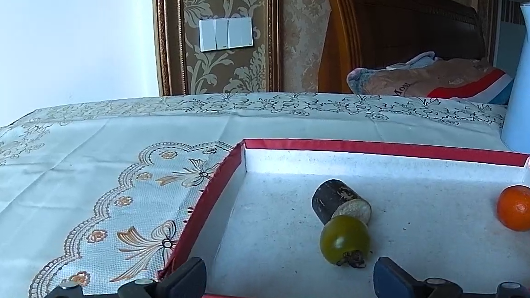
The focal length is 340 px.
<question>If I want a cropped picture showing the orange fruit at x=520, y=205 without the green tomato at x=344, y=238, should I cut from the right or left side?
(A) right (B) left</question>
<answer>B</answer>
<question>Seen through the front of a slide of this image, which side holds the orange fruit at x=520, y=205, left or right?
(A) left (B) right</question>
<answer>B</answer>
